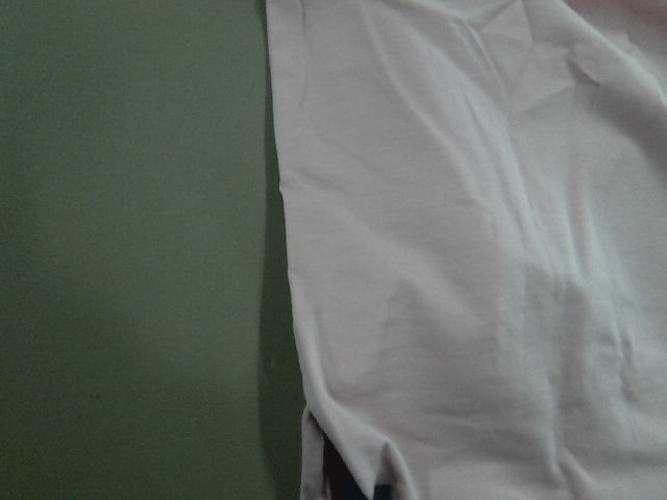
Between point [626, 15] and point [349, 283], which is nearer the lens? point [349, 283]
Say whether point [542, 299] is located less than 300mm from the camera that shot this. yes
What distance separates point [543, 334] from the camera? 200mm
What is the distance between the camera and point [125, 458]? 175mm
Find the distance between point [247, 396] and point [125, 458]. 48mm
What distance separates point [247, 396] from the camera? 183mm
